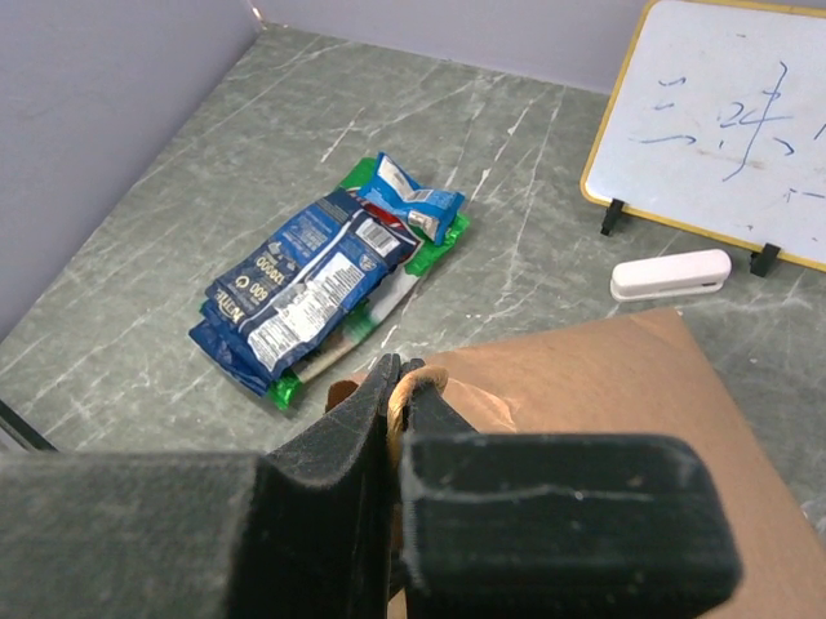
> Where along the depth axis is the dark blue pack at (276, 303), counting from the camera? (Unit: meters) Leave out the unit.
0.554
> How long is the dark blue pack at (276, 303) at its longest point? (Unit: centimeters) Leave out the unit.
21.3
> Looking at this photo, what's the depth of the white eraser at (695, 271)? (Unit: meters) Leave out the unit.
0.472
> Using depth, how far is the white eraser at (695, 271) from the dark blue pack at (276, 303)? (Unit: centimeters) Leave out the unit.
42.3
